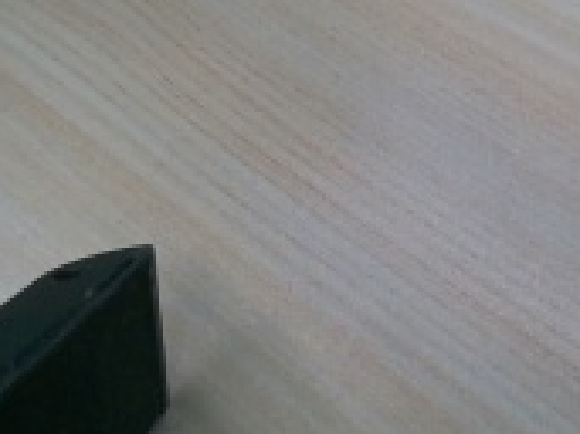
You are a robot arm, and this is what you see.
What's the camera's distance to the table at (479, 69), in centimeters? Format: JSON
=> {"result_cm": 12.4}
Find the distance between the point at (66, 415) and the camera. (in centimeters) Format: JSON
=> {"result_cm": 7.1}
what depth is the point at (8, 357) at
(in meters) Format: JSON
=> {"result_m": 0.066}
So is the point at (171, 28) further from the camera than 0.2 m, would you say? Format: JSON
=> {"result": false}
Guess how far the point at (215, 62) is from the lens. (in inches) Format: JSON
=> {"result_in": 5.2}
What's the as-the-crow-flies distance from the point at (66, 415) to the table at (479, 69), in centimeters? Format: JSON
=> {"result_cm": 8.6}
